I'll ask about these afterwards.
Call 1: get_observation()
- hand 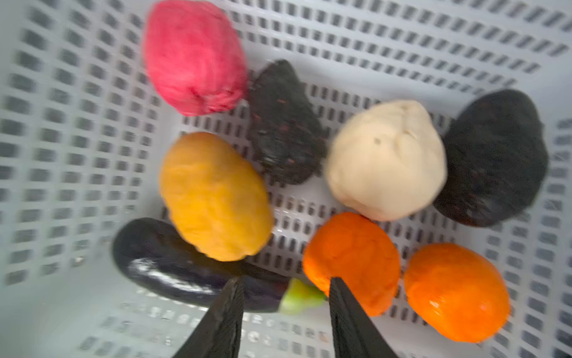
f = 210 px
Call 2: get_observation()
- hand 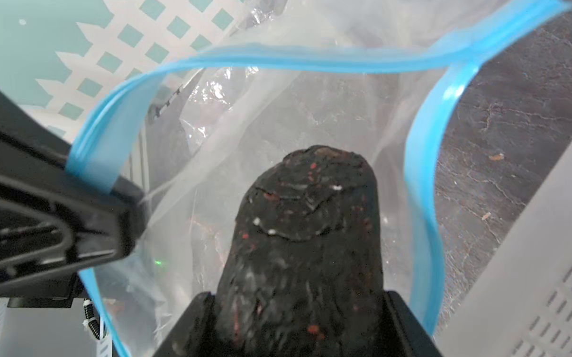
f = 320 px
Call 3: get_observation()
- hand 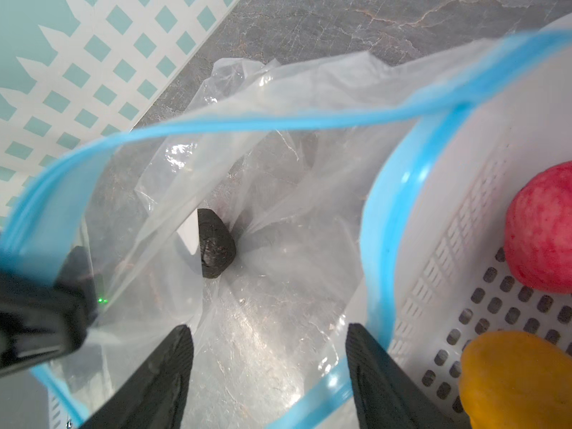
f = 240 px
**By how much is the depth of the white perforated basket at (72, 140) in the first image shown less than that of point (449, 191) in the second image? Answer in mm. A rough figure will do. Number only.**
103

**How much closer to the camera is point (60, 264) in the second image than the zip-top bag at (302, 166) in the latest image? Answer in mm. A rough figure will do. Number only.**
175

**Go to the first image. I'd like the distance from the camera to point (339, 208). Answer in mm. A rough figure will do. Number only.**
187

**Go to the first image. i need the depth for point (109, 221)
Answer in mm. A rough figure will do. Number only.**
159

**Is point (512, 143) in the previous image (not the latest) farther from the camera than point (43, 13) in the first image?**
Yep

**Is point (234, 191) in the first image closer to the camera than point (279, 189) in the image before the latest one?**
Nope

